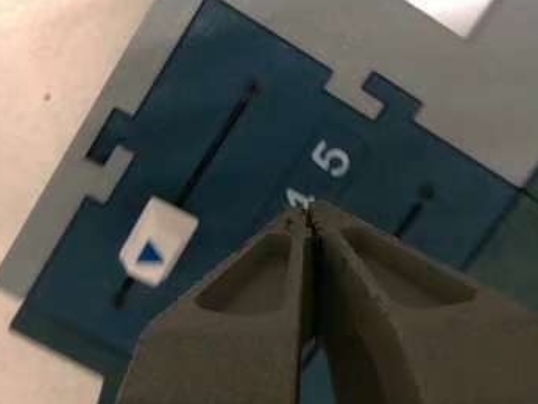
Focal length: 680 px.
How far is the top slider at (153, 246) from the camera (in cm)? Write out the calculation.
Actual size ~ 2.2 cm
Edge pixels: (135, 279), (176, 206)
Apparent size = sqrt((176 - 135)**2 + (279 - 206)**2) = 84 px
Depth = focal length * actual size / apparent size = 680 * 2.2 / 84 = 17.8 cm
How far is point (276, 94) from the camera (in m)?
0.174
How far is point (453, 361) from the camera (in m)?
0.074
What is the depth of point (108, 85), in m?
0.172
